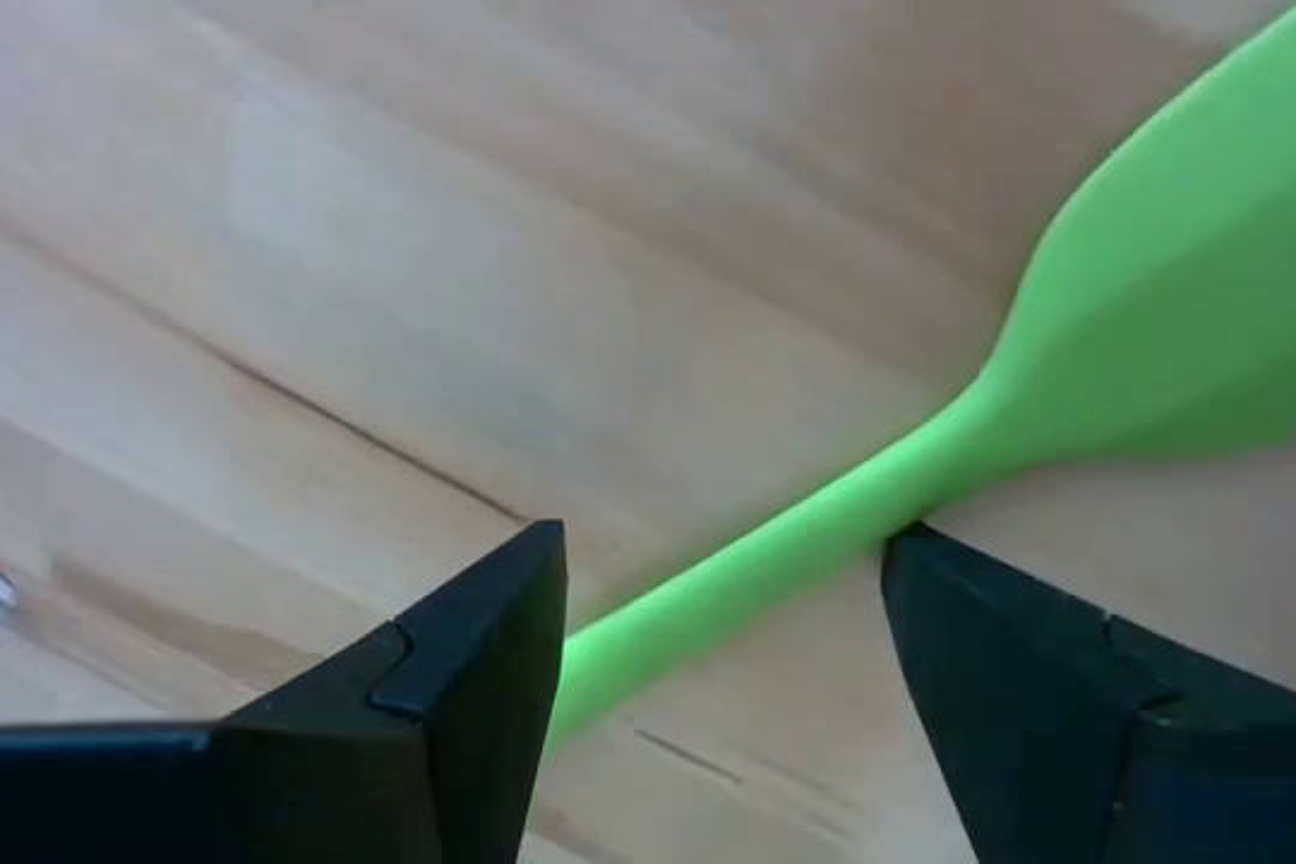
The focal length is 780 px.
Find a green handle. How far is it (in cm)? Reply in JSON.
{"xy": [824, 531], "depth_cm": 10.1}
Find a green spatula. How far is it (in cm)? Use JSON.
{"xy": [1225, 313], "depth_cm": 7.9}
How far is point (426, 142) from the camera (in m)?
0.092
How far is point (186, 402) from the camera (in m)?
0.122
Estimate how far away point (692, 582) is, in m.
0.111
